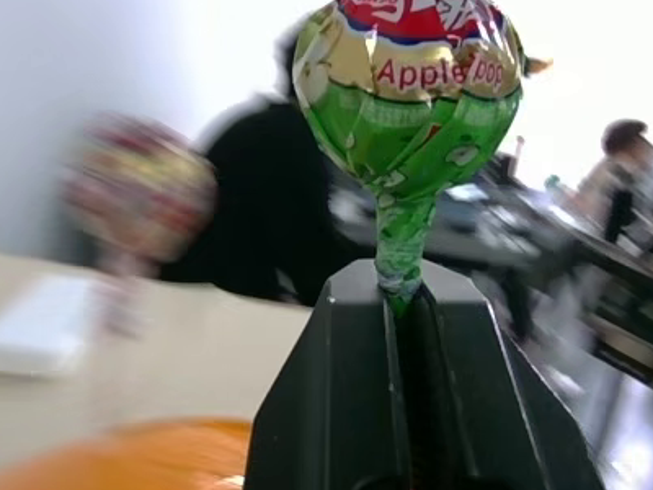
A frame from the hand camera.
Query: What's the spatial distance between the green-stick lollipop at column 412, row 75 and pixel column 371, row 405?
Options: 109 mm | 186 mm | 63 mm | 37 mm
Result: 37 mm
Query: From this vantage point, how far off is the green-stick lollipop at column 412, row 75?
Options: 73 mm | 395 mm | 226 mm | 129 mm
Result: 73 mm
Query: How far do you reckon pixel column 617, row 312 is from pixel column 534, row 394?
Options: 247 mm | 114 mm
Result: 247 mm
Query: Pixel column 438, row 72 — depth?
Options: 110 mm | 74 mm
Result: 74 mm
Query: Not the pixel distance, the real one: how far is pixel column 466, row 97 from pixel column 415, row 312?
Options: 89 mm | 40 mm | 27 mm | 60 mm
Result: 27 mm
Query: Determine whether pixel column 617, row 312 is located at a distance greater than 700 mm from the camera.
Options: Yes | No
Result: No
